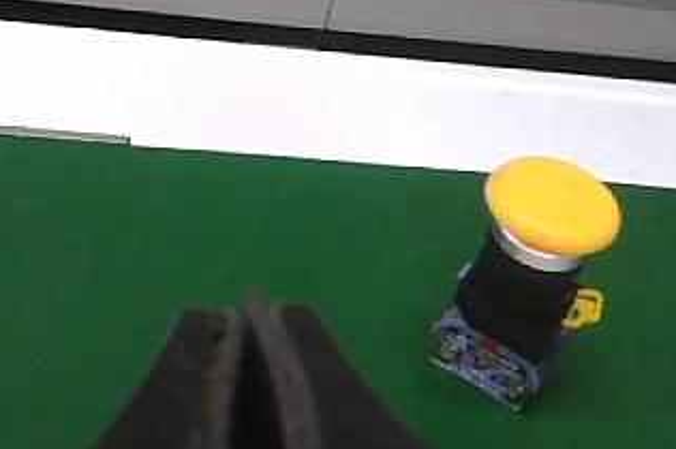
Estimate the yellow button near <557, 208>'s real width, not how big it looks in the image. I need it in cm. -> ~3.8 cm
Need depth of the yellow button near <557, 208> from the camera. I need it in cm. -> ~30.3 cm
